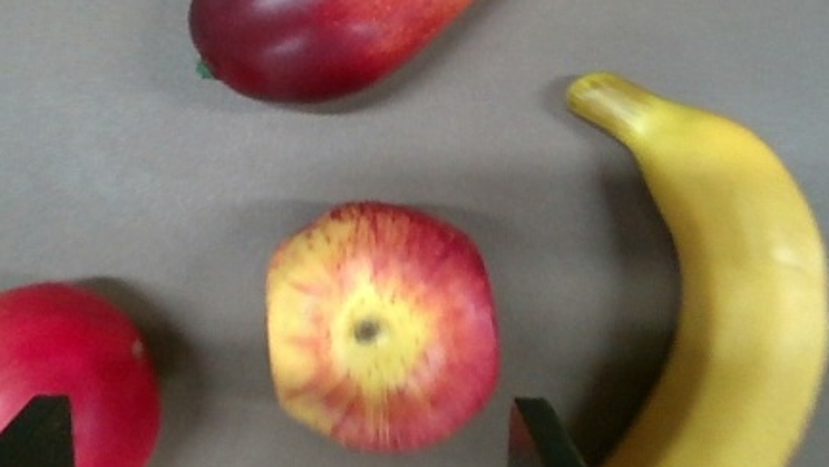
Excluding the object nearer the right edge of the view, which one remains, the banana or the apple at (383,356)?
A. the apple
B. the banana
-> A. the apple
Suppose the image is mirrored top-to-bottom; is the banana then positioned lower in it than the apple?
A. yes
B. no
-> B. no
Would nudging the banana leftward in the camera's view give it more room from the apple?
A. no
B. yes
-> A. no
